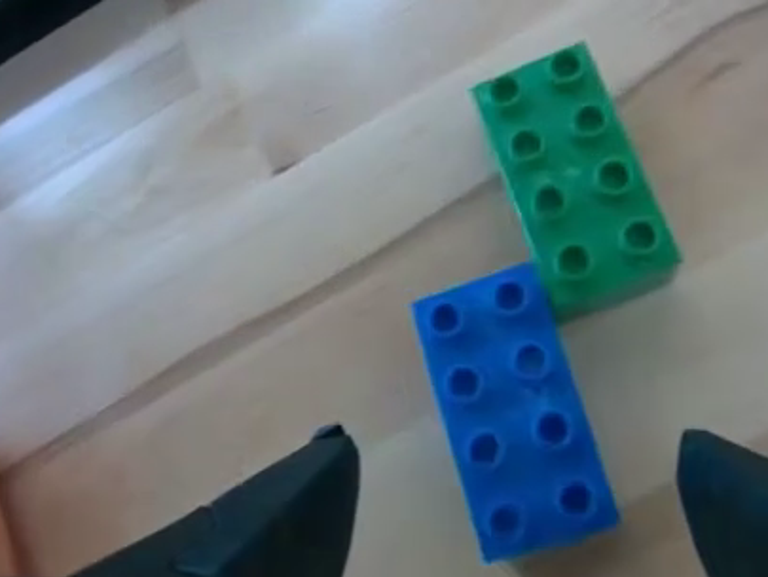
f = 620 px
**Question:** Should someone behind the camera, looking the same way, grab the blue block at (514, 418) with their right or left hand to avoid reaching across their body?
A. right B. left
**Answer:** A.

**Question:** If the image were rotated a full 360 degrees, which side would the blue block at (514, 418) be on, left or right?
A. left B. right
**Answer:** B.

